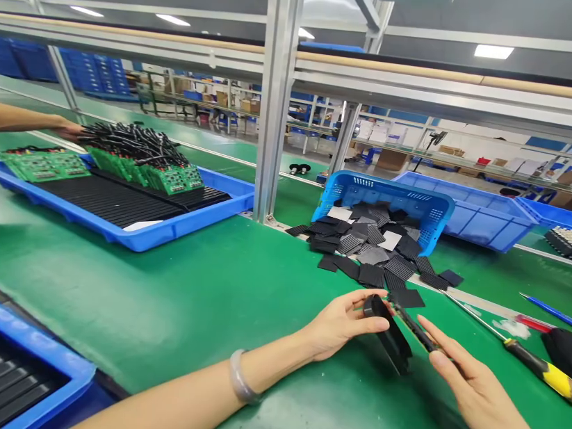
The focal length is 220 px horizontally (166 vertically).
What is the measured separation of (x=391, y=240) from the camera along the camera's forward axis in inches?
21.92

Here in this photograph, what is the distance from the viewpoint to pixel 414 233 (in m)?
0.592

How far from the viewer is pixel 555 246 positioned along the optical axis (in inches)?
26.28

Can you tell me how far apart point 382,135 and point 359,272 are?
12.692 feet

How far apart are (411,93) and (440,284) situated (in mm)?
536

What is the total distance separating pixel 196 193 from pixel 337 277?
1.765 feet

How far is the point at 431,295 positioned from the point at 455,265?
20.4 cm

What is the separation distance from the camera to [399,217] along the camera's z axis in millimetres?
633

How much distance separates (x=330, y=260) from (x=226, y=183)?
48.5cm

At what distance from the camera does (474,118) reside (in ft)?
1.705

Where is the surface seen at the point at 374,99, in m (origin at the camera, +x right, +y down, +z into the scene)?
(0.296, -0.521, 0.679)

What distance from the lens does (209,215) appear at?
60.3 cm

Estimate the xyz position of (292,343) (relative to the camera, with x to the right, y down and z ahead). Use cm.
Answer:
(1.1, 20.2, 27.9)

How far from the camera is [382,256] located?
0.527m

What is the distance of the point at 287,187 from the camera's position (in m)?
1.056

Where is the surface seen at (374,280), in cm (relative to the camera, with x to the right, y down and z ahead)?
(19.0, 19.0, 45.7)

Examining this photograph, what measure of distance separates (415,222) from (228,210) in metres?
0.540

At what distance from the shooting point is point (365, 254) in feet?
1.737
